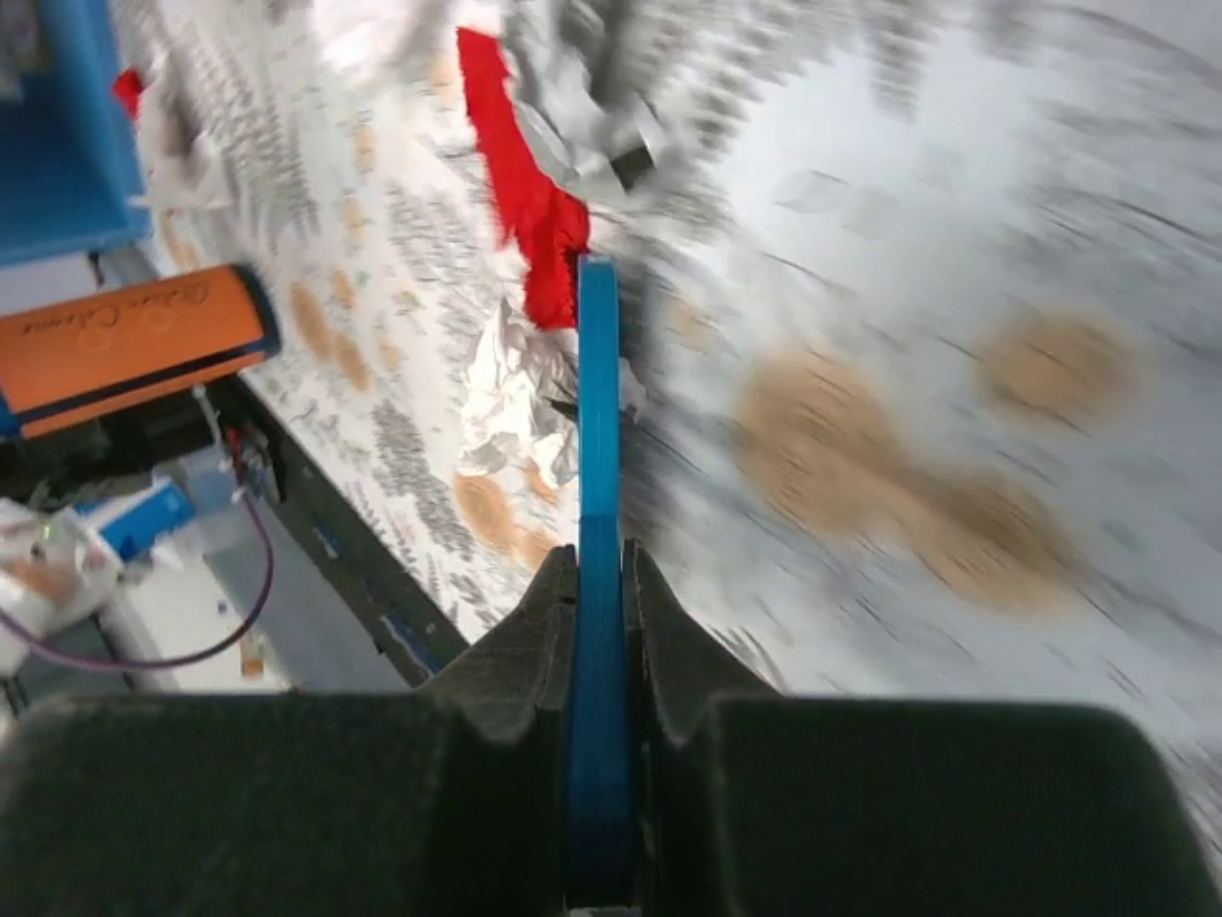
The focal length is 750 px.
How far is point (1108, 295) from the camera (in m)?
0.116
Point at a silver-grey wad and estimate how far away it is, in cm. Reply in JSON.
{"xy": [506, 394], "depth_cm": 22.0}
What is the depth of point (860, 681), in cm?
19.1
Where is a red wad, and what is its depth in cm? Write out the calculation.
Location: (520, 182)
Edge pixels: (497, 38), (568, 330)
Apparent span = √((568 − 497)² + (330 − 38)²) = 301 px
Physical span ≈ 7.4 cm
Depth = focal length × physical span ÷ apparent span = 750 × 7.4 ÷ 301 = 18.4 cm
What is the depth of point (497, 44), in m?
0.185
